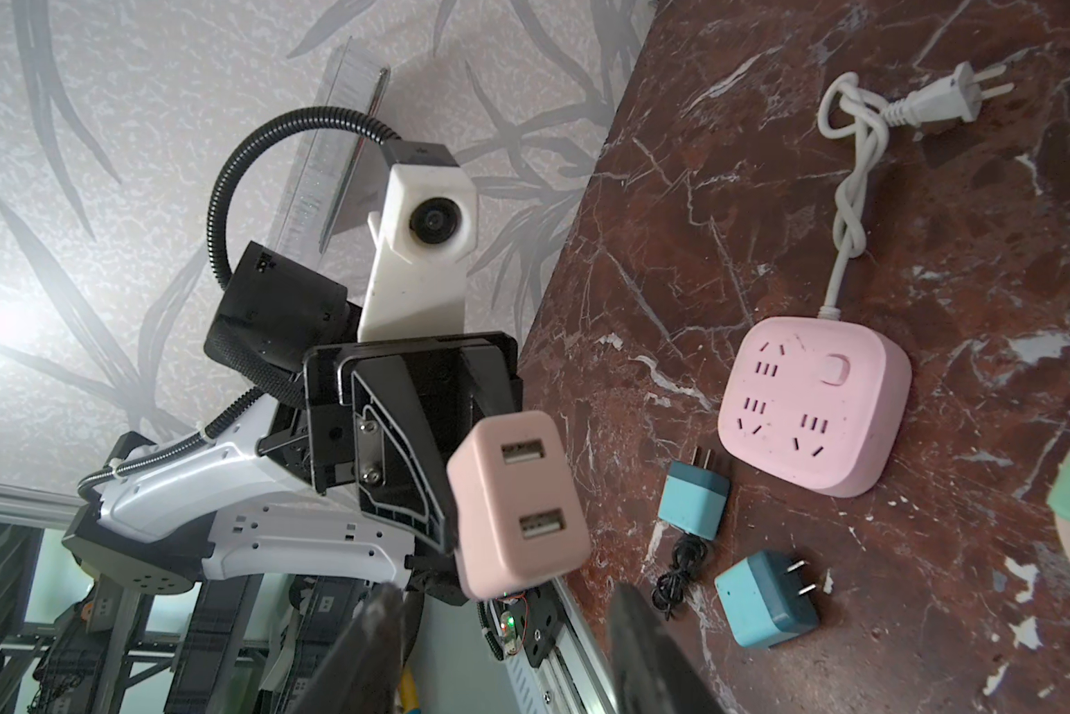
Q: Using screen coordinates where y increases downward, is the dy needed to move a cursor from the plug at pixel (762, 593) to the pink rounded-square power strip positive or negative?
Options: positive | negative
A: negative
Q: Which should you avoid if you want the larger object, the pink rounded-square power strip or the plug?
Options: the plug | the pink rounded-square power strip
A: the plug
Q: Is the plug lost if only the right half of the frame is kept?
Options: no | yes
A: no
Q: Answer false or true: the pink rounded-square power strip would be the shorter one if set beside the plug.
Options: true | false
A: false
